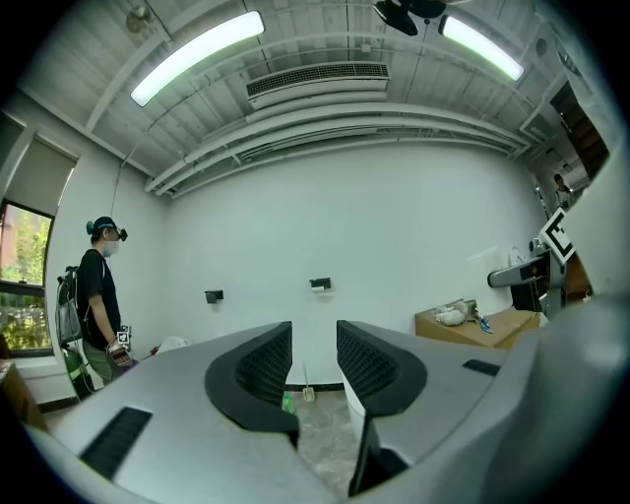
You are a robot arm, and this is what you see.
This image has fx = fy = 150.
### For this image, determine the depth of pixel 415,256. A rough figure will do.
Estimated at 1.3 m.

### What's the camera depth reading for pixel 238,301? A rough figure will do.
Maybe 1.4 m.

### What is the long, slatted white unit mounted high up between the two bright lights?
An air conditioning unit

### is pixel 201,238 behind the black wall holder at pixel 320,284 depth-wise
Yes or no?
Yes

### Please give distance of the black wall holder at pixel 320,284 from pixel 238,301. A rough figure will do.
Somewhere around 0.9 m.

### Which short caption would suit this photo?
A gripper's open jaws face a plain white wall while a person in a cap and face mask stands to the left.

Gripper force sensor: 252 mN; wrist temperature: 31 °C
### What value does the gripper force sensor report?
252 mN

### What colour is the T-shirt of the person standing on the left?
Black

